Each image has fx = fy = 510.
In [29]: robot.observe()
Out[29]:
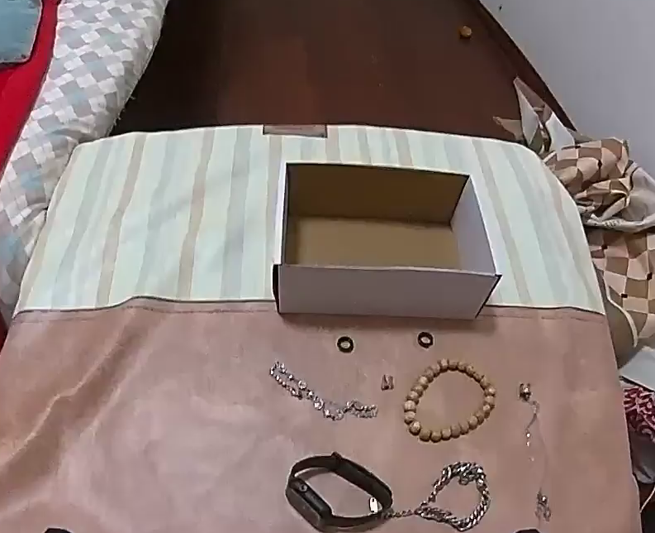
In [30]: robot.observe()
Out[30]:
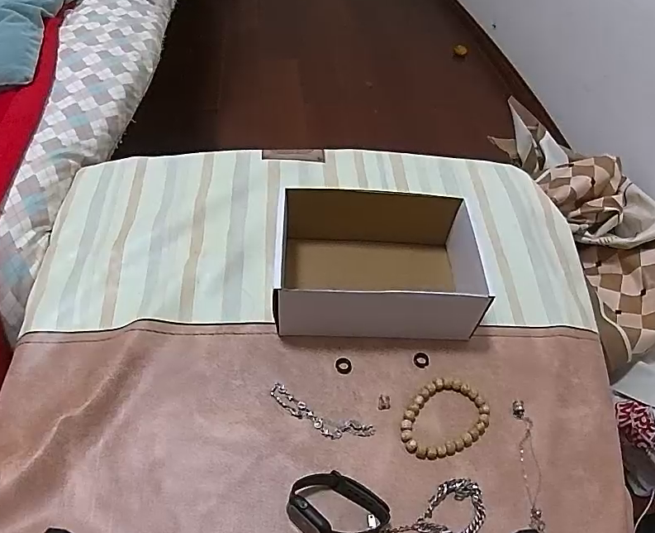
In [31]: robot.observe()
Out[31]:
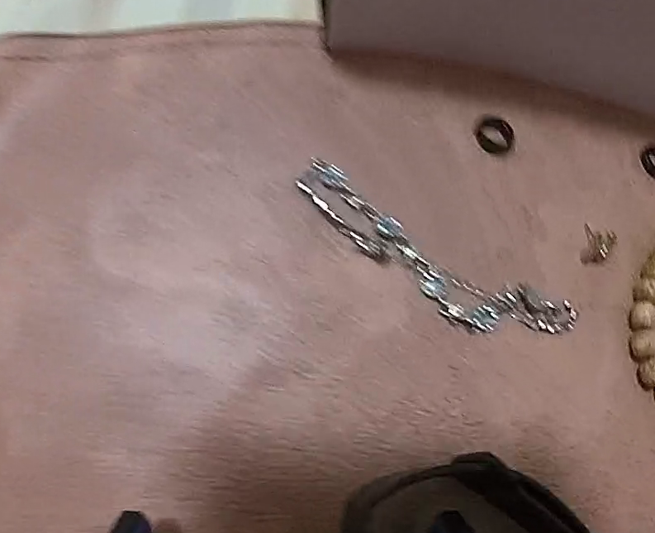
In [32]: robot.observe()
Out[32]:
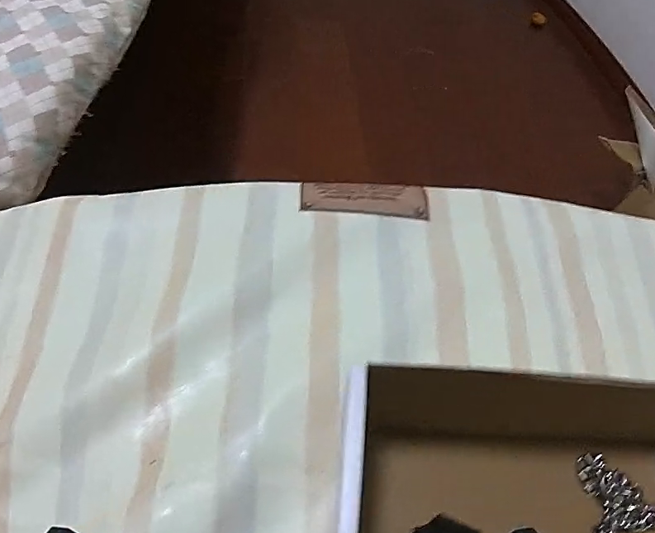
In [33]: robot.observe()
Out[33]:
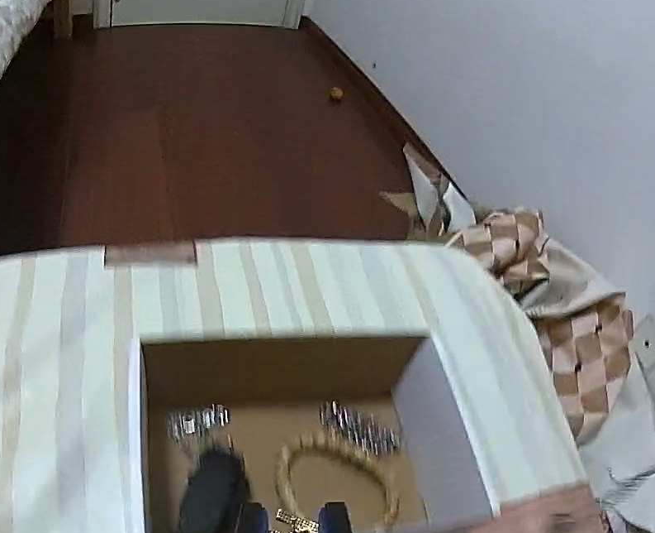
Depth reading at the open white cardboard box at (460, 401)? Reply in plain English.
Maybe 0.27 m.
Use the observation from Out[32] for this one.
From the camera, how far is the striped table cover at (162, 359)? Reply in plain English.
It's about 0.23 m away.
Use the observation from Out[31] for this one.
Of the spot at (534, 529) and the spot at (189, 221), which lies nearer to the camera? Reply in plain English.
Closer: the spot at (534, 529)
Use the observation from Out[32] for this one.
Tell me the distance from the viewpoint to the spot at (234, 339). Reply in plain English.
Close to 0.24 m.
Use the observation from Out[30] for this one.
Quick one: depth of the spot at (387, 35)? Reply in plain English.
1.84 m from the camera.
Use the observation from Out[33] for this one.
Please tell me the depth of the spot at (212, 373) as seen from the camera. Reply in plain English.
The camera is 0.28 m from the spot at (212, 373).
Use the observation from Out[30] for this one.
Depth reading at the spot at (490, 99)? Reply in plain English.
About 1.61 m from the camera.
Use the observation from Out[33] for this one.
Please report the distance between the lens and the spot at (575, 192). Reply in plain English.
It's about 0.95 m away.
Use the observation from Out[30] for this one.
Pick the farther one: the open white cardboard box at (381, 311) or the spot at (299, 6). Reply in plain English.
The spot at (299, 6) sits farther back.
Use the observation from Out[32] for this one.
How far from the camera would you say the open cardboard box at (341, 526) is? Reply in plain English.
Depth: 0.13 m.
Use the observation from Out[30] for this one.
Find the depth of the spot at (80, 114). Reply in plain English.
Depth: 0.64 m.
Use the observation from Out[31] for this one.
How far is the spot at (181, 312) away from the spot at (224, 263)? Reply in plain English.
I'd say 0.02 m.
